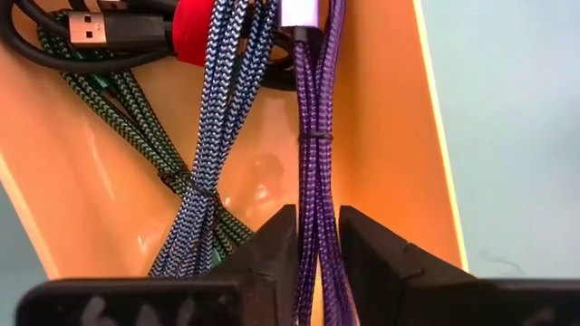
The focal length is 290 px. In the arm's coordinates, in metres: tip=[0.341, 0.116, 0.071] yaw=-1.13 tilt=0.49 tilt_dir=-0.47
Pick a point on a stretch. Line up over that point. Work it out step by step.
Stretch: pixel (316, 204)
Spot straight below the gripper: (268, 193)
Gap right in the picture ≈ -0.006 m, ignoring height (the point only appears right of the landing spot because of the viewpoint)
Gap up in the picture ≈ 0.006 m, ignoring height (the point only appears below the landing spot because of the viewpoint)
Picture right, in the arm's axes = (cos(yaw), sin(yaw)) = (cos(-1.13), sin(-1.13)) = (0.427, -0.904)
Picture up, in the arm's axes = (-sin(yaw), cos(yaw)) = (0.904, 0.427)
Move = gap right × picture right + gap up × picture up = -0.006 × (0.427, -0.904) + 0.006 × (0.904, 0.427) = (0.003, 0.008) m
New position = tip + move = (0.341, 0.116) + (0.003, 0.008) = (0.344, 0.124) m
Distance to move = √(0.003² + 0.008²) = 0.009 m
Lined up before moving (within 0.02 m)? 0.009 < 0.02, so yes
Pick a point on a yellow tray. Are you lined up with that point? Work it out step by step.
Yellow tray: pixel (390, 108)
Spot straight below the gripper: (268, 193)
Gap right in the picture ≈ 0.035 m
Gap up in the picture ≈ 0.042 m
Picture right, in the arm's axes = (cos(yaw), sin(yaw)) = (cos(-1.13), sin(-1.13)) = (0.427, -0.904)
Picture up, in the arm's axes = (-sin(yaw), cos(yaw)) = (0.904, 0.427)
Move = gap right × picture right + gap up × picture up = 0.035 × (0.427, -0.904) + 0.042 × (0.904, 0.427) = (0.053, -0.014) m
New position = tip + move = (0.341, 0.116) + (0.053, -0.014) = (0.394, 0.102) m
Distance to move = √(0.053² + (-0.014)²) = 0.055 m
Lined up (within 0.02 m)? 0.055 ≥ 0.02, so no
